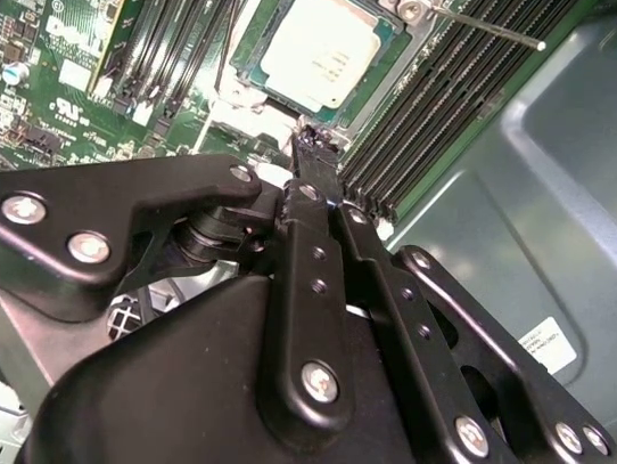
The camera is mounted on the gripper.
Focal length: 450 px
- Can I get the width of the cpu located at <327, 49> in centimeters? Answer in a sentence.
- That'd be about 4.3 centimeters.
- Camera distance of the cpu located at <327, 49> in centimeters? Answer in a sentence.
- It's about 19.5 centimeters away.
